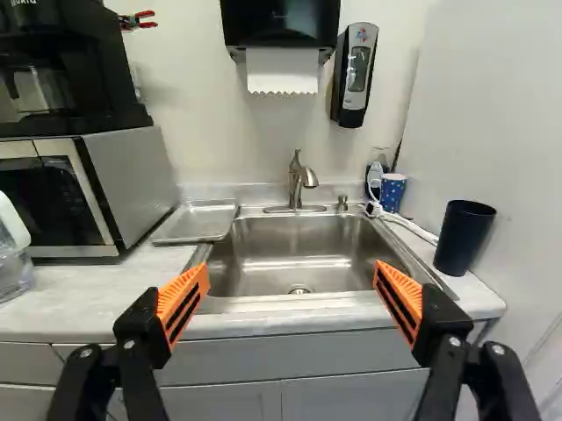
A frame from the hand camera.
The spot at (179, 309) — depth? Answer in metres. Answer: Approximately 0.135 m
Depth comparison between the steel sink at (299, 254) and the spot at (94, 198): which is farther? Answer: The steel sink at (299, 254)
Looking at this photo, is the dark blue cup at (464, 236) or the smaller blue patterned cup at (392, 191) farther from where the picture was taken? Answer: The smaller blue patterned cup
Now determine: the spot at (329, 316) or the shallow metal tray at (201, 221), which is farther from the camera? Answer: The shallow metal tray at (201, 221)
